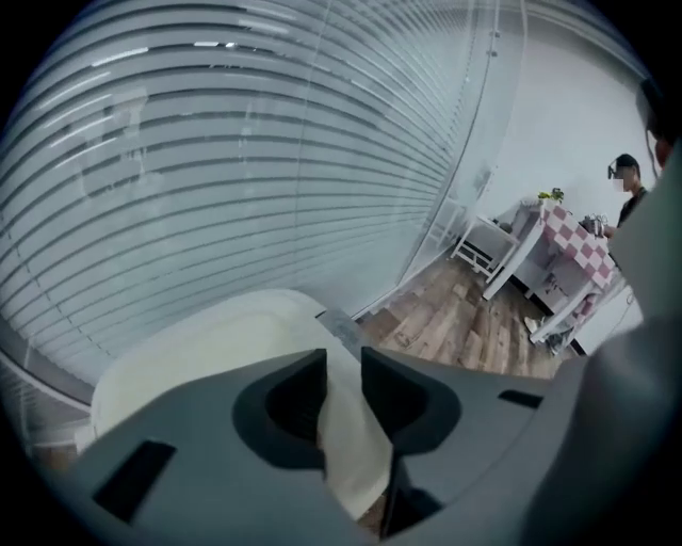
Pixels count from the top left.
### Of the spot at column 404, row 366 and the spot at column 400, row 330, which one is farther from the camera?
the spot at column 400, row 330

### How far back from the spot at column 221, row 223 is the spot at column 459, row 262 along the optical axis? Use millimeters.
971 millimetres

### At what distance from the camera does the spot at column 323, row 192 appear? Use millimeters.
200 millimetres

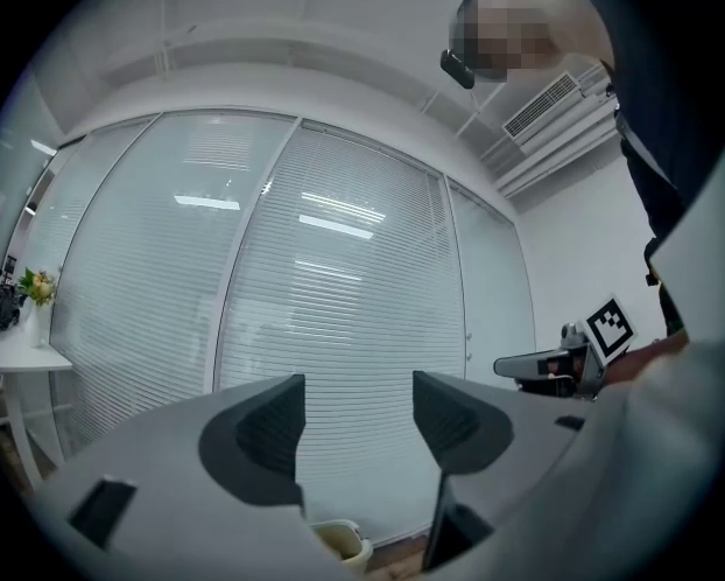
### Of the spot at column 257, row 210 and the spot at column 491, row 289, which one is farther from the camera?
the spot at column 491, row 289

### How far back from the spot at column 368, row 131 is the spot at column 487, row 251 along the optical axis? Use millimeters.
115 millimetres

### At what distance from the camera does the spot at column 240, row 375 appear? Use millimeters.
342 millimetres

